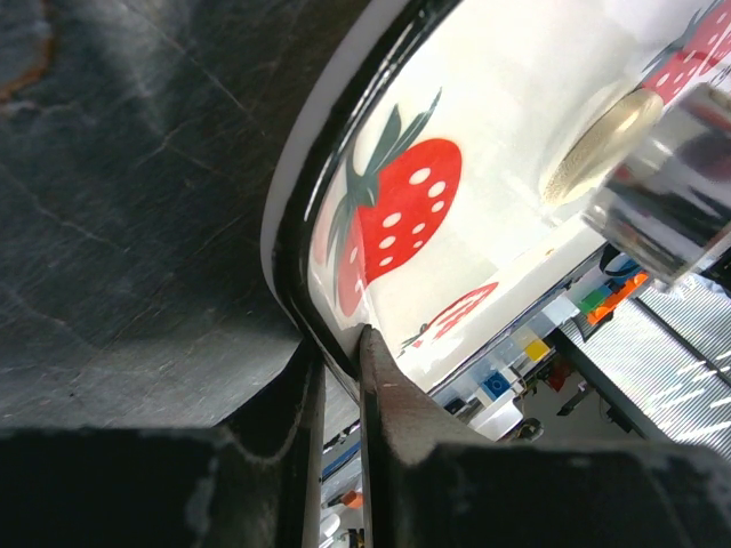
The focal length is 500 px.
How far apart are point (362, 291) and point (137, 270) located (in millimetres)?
65

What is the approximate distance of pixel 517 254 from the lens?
0.225 m

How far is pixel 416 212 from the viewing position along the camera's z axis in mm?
121

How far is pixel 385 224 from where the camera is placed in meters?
0.113

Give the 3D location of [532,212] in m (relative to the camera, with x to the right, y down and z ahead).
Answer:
(0.063, -0.023, 0.190)

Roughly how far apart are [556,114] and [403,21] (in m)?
0.078

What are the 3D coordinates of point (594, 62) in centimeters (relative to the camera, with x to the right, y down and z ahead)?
(5.7, -5.3, 12.4)

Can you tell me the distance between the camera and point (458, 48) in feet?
0.272

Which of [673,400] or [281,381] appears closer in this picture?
[281,381]

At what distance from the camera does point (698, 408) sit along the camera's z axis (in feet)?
12.306

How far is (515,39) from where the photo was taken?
92mm

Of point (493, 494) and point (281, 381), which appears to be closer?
point (493, 494)

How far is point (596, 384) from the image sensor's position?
13.275ft

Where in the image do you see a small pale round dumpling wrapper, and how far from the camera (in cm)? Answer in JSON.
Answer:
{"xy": [604, 143], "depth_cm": 16.1}

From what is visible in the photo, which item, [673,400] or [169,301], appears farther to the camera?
[673,400]

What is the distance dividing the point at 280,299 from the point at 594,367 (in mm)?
4450

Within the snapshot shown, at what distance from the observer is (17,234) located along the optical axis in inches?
2.27

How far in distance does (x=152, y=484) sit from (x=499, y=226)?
6.21 inches
